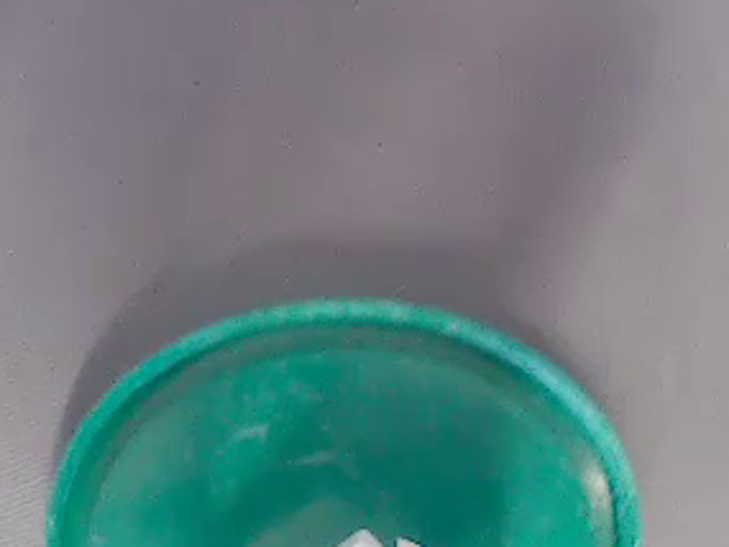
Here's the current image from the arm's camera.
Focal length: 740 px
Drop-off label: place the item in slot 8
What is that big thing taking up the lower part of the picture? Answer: It is a round green bowl-like or lid-like object with a raised rim.
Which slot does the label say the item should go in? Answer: Slot 8
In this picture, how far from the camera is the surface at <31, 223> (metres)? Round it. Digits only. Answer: 0.09
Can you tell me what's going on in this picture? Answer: A round, green, dish-like object with a raised rim sits on a plain grey surface, with a couple of small white shapes just visible at the bottom edge.
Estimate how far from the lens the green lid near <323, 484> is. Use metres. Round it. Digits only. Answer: 0.09
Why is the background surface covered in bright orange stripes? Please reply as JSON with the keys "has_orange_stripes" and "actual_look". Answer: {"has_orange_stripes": false, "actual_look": "plain grey with a few tiny dark specks and soft shadows"}
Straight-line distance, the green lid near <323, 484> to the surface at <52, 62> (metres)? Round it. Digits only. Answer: 0.07
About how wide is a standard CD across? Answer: A standard CD is about 12 centimetres across.
